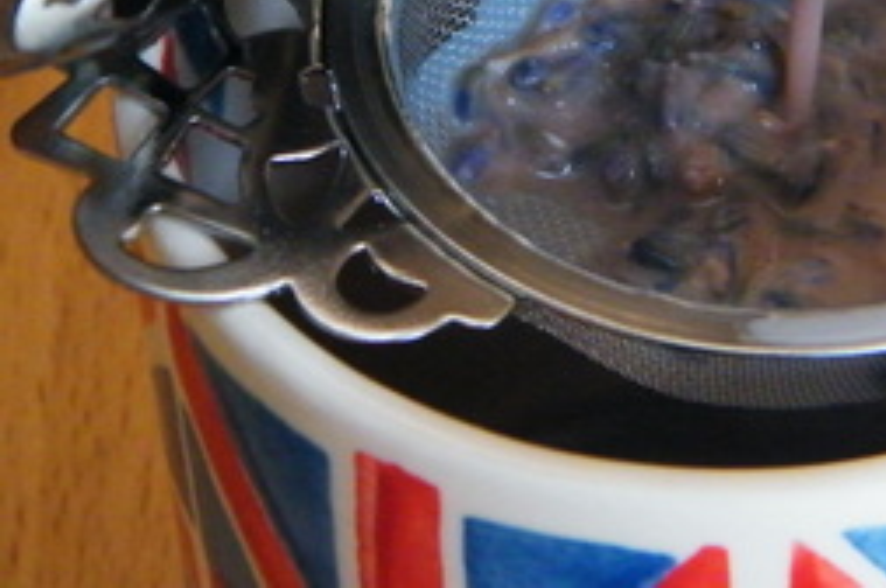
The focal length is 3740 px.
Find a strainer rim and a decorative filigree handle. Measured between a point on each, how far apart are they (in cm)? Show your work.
Strainer rim: pixel (880, 320), depth ≈ 26.2 cm
Decorative filigree handle: pixel (243, 180), depth ≈ 25.6 cm
Offset across the image ≈ 4.5 cm
Depth offset = 26.2 - 25.6 = 0.6 cm
Straight-line distance = √(offset across the image² + depth offset²) = √(4.5² + 0.6²) = 4.5 cm
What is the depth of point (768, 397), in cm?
28.1
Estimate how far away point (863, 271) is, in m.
0.290
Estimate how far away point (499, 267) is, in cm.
26.0
